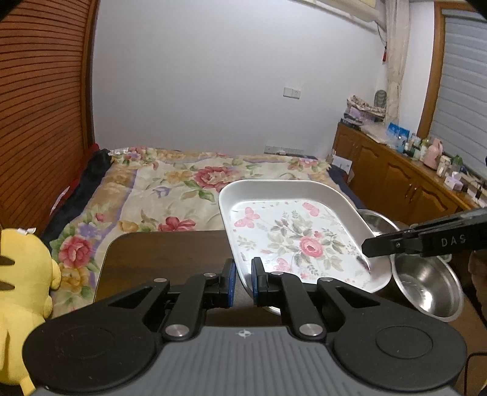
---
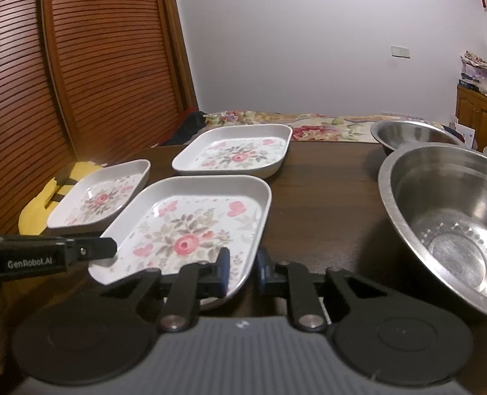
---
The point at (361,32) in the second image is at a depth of 135.5 cm.
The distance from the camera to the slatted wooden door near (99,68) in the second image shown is 70.0 cm.
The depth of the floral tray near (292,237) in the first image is 21.5 cm.
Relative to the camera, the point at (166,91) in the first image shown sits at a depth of 165.4 cm.
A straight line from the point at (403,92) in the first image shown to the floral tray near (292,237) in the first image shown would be 232.6 cm long.
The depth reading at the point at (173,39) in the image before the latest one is 139.6 cm.
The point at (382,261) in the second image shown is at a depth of 13.4 cm.
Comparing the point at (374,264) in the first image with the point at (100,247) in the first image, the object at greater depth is the point at (100,247) in the first image.
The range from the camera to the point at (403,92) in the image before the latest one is 157.7 cm.
